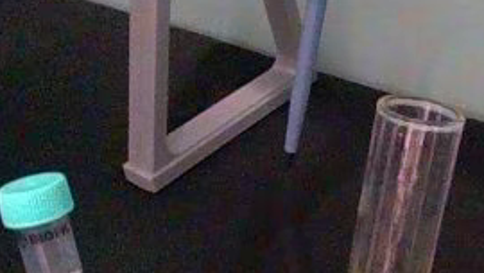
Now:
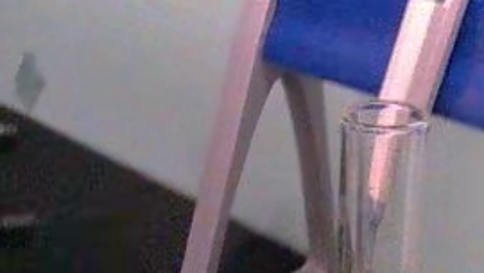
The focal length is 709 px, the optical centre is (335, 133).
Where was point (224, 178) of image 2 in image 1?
out of view
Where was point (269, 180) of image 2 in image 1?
out of view
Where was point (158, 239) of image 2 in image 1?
[113, 62]
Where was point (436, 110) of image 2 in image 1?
out of view
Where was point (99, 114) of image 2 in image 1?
out of view
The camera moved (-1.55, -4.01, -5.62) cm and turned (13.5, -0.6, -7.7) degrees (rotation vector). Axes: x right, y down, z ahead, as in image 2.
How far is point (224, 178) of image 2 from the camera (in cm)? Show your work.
Match in image 1: out of view, so can't triangulate
Depth ≈ 44.4 cm
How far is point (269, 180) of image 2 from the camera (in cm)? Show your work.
Match in image 1: out of view, so can't triangulate
Depth ≈ 63.9 cm
